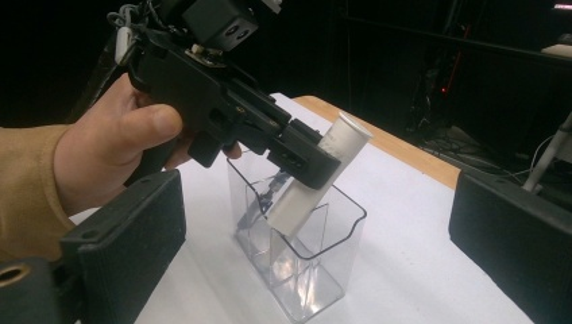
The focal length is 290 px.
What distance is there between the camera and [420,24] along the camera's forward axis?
4.652 ft

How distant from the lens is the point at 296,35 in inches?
51.71

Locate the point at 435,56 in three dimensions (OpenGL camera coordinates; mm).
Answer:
(977, 697, -1897)

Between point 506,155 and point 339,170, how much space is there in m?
1.952

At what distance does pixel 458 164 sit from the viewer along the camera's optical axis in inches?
69.60

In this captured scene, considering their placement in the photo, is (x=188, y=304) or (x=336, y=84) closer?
(x=188, y=304)

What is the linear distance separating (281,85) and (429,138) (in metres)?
1.205

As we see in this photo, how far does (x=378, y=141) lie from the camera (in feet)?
1.856

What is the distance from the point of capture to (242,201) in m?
0.266

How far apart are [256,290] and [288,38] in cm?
121.9

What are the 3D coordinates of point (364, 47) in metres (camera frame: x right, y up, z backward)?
(0.431, 0.622, -1.579)

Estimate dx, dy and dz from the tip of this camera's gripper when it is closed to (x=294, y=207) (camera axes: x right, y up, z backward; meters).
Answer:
(-0.003, -0.021, -0.083)

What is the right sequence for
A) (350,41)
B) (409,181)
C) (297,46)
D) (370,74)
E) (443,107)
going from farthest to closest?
(443,107) > (370,74) > (350,41) > (297,46) > (409,181)

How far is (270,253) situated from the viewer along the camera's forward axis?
0.241 m

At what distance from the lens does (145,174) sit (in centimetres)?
19.8

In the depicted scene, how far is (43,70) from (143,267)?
3.192 ft

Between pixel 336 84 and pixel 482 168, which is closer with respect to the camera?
pixel 336 84

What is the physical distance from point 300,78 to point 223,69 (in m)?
1.300

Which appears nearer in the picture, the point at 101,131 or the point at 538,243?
the point at 538,243

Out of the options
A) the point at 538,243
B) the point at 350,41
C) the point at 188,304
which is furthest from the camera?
the point at 350,41

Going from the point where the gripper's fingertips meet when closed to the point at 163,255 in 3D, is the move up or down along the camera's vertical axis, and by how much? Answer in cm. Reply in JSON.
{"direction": "down", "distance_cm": 1.7}

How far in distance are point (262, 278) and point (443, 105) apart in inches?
83.96

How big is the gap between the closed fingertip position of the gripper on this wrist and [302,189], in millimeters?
78

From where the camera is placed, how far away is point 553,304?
0.209 feet

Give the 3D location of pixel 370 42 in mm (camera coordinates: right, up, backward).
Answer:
(462, 654, -1584)

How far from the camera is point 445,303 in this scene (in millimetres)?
266

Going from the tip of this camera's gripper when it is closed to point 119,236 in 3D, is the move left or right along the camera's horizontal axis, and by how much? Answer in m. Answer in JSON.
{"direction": "left", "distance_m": 0.043}
